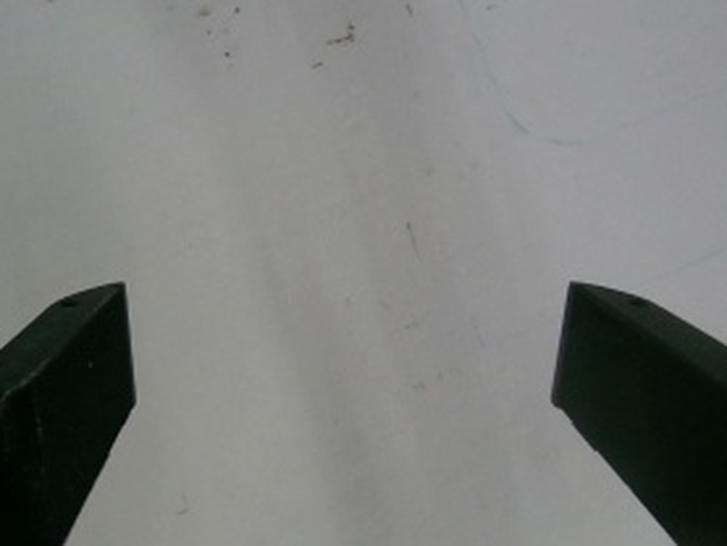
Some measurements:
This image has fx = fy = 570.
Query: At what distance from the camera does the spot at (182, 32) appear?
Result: I'd estimate 25.1 cm.
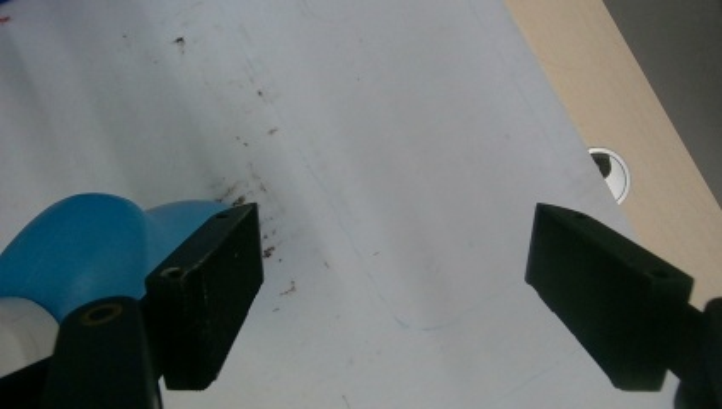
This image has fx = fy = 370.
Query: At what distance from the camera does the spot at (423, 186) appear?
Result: I'd estimate 29.2 cm.
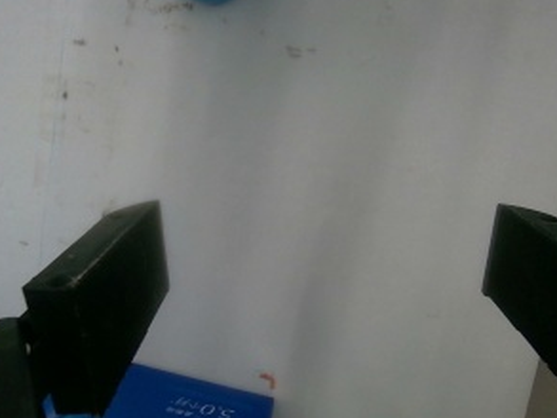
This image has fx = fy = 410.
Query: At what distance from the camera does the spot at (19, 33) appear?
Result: I'd estimate 24.6 cm.
